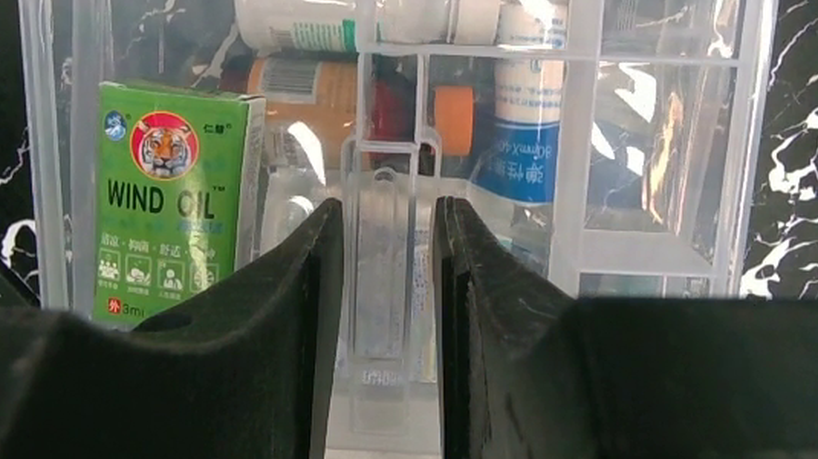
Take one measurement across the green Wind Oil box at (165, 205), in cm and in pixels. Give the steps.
Actual span: about 3.5 cm
Opposite edges: (97, 202), (262, 210)
Span in pixels = sqrt((262 - 97)^2 + (210 - 202)^2) = 165 px
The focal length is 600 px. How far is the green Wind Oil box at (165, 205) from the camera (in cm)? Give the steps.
Depth = focal length * actual span / span in pixels = 600 * 3.5 / 165 = 12.7 cm
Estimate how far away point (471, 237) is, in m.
0.110
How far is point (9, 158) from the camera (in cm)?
27.8
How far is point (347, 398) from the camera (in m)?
0.158
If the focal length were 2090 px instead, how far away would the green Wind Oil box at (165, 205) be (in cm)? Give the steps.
Depth = focal length * actual span / span in pixels = 2090 * 3.5 / 165 = 44.3 cm
